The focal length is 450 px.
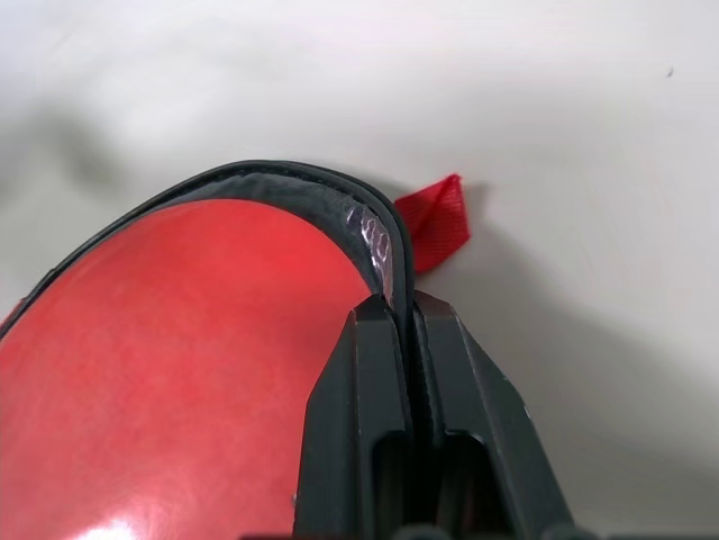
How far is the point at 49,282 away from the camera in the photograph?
0.631ft

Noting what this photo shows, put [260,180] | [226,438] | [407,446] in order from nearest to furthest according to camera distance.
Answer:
[407,446], [226,438], [260,180]

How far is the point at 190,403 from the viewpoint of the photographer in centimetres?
11.6

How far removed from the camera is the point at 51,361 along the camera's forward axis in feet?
0.485

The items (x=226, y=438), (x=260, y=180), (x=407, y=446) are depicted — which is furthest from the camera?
(x=260, y=180)

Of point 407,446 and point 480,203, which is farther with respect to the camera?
point 480,203

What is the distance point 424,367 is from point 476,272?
6.0 cm

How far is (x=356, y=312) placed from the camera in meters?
0.080

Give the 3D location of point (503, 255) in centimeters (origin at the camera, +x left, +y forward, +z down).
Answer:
(-4.1, 12.2, -0.4)

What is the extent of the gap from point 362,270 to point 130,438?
78 mm

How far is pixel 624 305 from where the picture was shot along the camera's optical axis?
0.348 feet

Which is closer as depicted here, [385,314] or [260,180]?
[385,314]

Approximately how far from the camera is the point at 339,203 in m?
0.124

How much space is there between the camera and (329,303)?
11.0 centimetres

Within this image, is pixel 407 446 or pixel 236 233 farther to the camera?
pixel 236 233

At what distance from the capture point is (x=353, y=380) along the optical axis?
0.218 feet

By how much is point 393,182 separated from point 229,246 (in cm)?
5.6

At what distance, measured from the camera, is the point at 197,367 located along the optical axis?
120 millimetres

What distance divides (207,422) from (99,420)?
4.0cm

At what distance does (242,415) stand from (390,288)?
4.9 cm

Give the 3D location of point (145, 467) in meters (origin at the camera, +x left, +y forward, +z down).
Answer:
(0.053, 0.112, 0.051)

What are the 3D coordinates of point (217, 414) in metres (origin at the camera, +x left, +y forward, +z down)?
(0.034, 0.110, 0.036)

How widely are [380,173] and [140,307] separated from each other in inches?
3.47
